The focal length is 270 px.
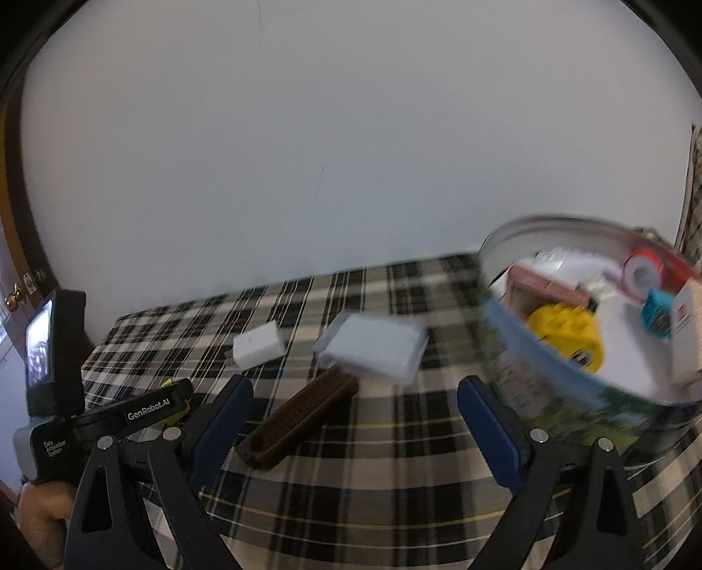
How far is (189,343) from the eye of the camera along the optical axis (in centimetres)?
30.7

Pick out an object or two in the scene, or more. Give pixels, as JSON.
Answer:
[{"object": "small upright lit screen", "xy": [42, 342]}]

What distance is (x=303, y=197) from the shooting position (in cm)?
32.6

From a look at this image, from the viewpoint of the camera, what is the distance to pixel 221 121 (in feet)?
0.871

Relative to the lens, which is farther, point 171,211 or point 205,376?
point 171,211

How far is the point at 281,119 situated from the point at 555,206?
15.55 inches

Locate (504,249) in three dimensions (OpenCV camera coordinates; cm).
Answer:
(15.6, -5.5, 24.3)

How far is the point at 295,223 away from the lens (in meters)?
0.346

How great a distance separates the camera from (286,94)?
0.249m

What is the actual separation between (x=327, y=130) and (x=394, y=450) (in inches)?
13.02

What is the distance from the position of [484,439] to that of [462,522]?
78 millimetres

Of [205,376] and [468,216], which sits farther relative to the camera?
[468,216]

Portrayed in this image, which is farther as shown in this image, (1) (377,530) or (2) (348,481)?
(2) (348,481)

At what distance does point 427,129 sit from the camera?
0.872ft

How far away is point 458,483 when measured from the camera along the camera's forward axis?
4.83 inches

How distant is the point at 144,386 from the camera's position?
247 mm

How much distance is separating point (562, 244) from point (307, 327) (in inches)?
12.82

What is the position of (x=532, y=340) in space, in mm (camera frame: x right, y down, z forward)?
(100, 21, 126)
